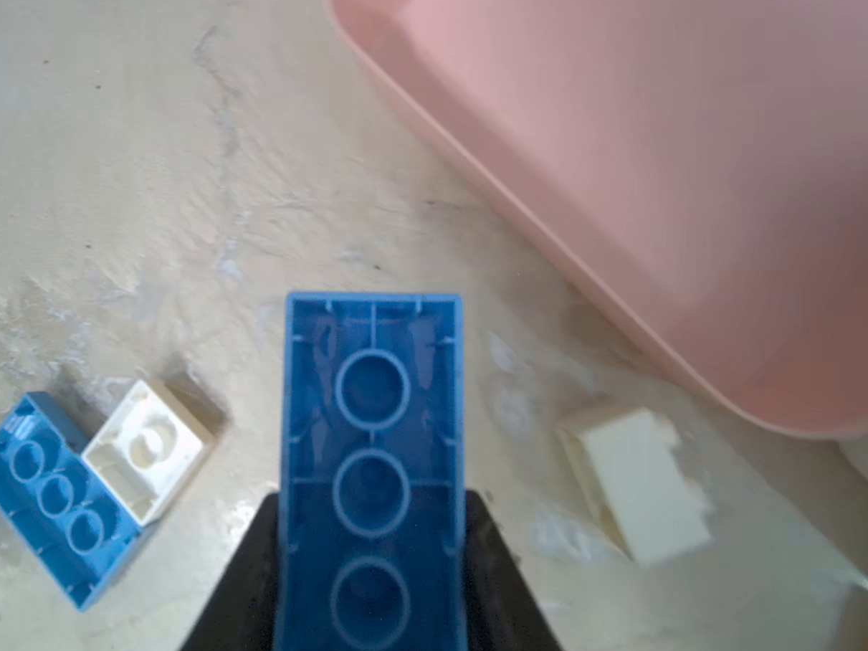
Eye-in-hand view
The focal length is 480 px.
Prompt: To grab the white lego at (148, 448), should the gripper move toward the right or left side of the image?
Response: left

Prompt: Which side of the photo is the pink tray at (726, 47) not on, left or right?
Response: left

